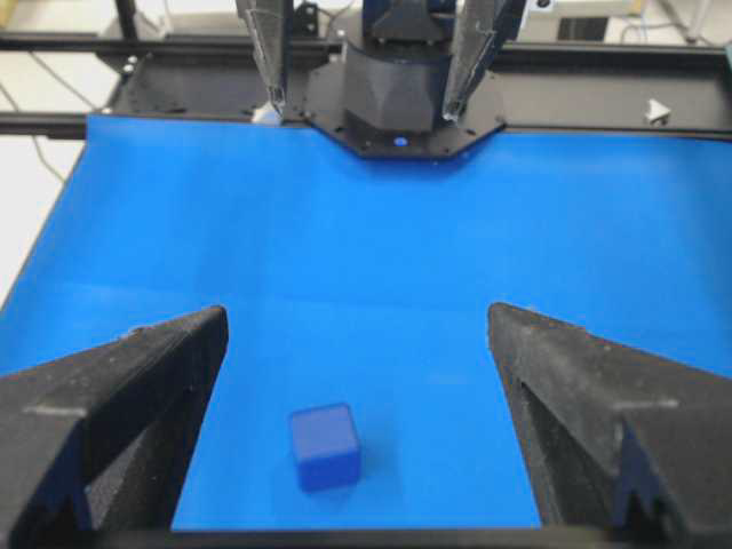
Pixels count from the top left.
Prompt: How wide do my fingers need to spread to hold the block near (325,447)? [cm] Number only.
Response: 4

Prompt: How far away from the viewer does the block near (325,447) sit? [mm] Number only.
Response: 456

